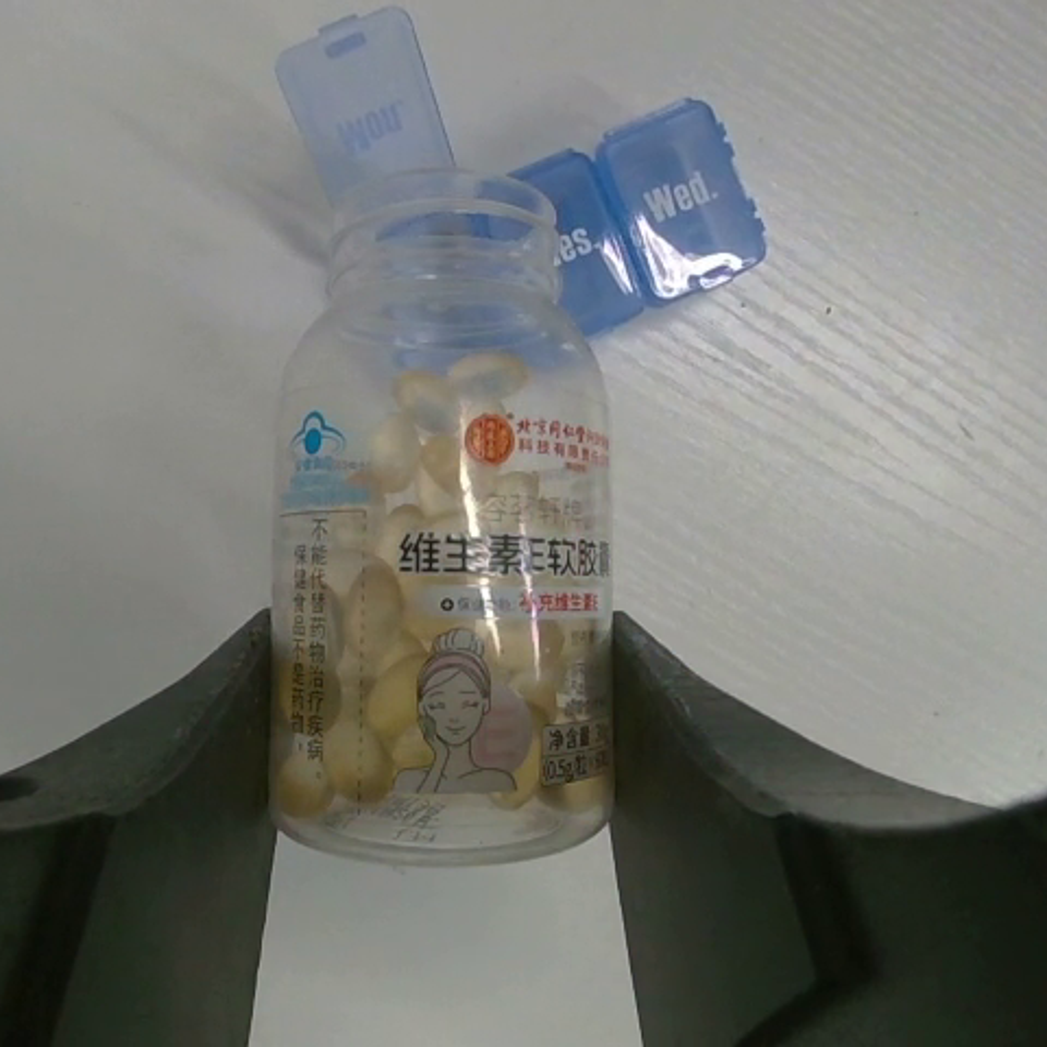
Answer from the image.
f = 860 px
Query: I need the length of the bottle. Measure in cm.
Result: 9.2 cm
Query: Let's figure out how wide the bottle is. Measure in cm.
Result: 4.7 cm
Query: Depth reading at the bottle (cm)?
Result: 10.4 cm
